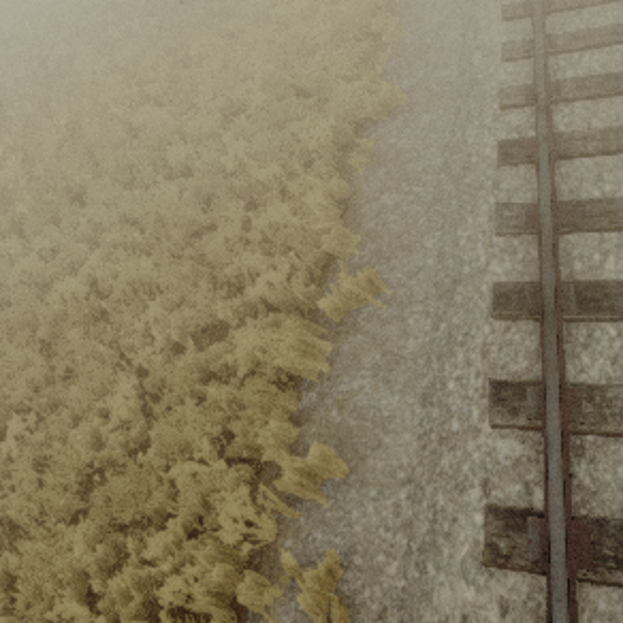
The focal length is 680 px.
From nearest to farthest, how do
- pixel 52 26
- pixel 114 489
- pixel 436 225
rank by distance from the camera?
pixel 114 489 < pixel 436 225 < pixel 52 26

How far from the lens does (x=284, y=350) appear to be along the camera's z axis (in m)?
7.06

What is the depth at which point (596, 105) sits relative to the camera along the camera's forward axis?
7.83 meters

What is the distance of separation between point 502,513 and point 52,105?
11.8 m

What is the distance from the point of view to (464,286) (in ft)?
22.5

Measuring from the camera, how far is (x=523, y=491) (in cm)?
554

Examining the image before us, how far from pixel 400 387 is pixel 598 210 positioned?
2559 millimetres

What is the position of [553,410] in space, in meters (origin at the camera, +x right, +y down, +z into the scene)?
(1.75, 0.66, 5.59)

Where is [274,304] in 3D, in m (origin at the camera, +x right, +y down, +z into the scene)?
(-0.47, -0.14, 8.17)

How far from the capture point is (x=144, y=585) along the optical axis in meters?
6.58

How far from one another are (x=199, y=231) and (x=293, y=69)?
11.7ft

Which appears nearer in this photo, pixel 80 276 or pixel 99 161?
pixel 80 276

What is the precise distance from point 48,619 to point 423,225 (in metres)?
5.37

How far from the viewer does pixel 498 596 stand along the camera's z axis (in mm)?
5178

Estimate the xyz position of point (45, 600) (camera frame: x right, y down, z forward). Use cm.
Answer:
(-243, 253, 651)

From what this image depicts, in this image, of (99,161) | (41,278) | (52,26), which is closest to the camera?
(41,278)

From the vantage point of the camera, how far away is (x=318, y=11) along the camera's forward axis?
1282 centimetres

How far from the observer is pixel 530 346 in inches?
245

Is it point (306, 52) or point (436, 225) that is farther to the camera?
point (306, 52)

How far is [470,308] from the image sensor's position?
6655 mm

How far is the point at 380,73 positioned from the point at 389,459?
6.39 m

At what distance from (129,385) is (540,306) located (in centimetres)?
416

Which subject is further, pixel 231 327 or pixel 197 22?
pixel 197 22
